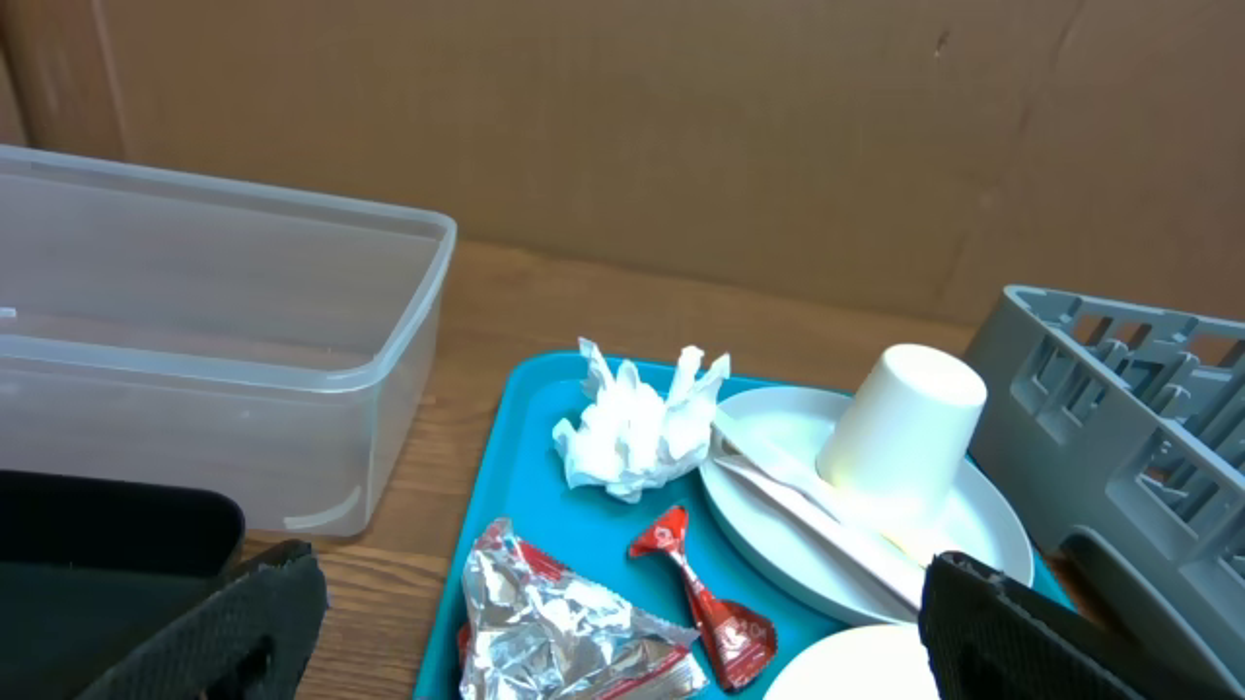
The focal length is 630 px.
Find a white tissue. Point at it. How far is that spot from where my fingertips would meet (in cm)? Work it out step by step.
Where the fingertips would meet: pixel (617, 576), depth ≈ 9.5 cm
White tissue: pixel (637, 446), depth ≈ 32.6 cm
Ahead = object depth - fingertip depth = 32.6 - 9.5 = 23.1 cm
Right of the fingertips ≈ 0.8 cm
Down from the fingertips ≈ 1.5 cm
Total distance = sqrt(ahead^2 + right^2 + down^2) = sqrt(23.1^2 + 0.8^2 + 1.5^2) = 23.2 cm
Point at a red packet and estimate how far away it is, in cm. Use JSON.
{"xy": [736, 632], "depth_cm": 26.6}
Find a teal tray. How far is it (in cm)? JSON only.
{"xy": [576, 524], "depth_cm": 32.0}
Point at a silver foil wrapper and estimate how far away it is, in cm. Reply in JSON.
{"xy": [565, 642], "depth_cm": 23.4}
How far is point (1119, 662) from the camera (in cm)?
6.2
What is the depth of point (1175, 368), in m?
0.481
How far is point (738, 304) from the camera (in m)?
0.597
